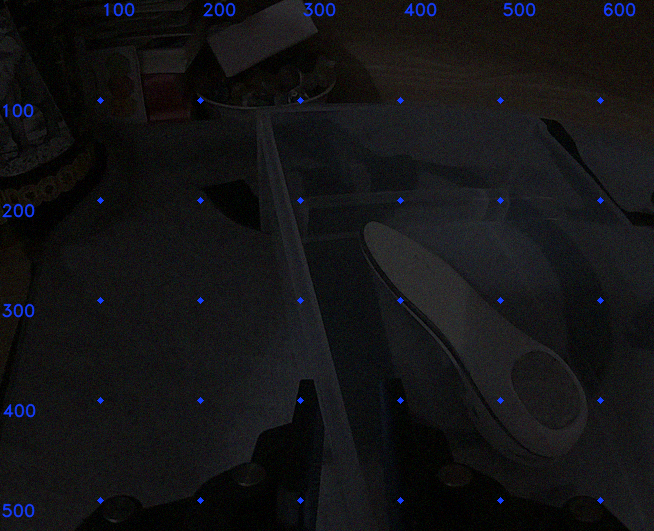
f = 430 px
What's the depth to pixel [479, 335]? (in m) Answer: 0.164 metres.
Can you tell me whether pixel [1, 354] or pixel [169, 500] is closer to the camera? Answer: Pixel [169, 500].
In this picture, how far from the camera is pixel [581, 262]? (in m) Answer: 0.197 metres.
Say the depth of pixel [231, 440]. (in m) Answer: 0.162 metres.
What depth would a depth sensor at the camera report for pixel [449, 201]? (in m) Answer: 0.251 metres.
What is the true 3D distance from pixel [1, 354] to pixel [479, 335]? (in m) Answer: 0.247 metres.
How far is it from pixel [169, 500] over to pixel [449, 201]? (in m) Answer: 0.219 metres.
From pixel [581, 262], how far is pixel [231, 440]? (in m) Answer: 0.191 metres.
